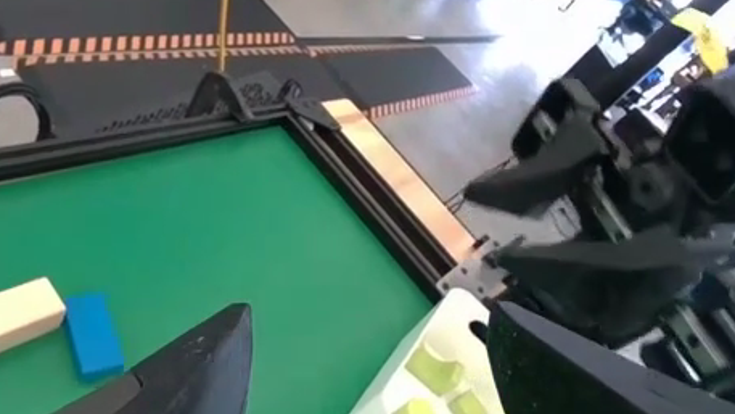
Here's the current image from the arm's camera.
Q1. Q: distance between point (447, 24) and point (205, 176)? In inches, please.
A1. About 169.7in.

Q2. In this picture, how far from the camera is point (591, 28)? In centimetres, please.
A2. About 462.0cm.

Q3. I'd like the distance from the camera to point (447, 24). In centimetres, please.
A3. About 450.0cm.

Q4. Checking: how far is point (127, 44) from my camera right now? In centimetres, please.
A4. About 194.0cm.

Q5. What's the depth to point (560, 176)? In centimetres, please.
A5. About 28.5cm.

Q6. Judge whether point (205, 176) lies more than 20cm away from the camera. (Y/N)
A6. Y.

